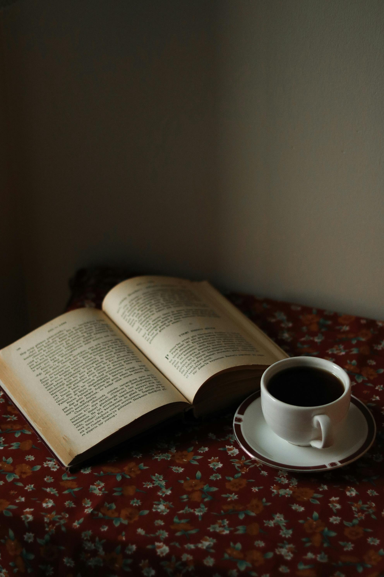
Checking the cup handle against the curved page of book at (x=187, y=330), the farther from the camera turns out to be the curved page of book.
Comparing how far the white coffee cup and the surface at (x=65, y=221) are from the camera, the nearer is the white coffee cup.
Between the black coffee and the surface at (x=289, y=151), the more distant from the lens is the surface at (x=289, y=151).
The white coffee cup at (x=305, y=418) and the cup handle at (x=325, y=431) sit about 2 cm from each other.
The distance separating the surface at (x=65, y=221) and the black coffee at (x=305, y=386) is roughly 60 cm.
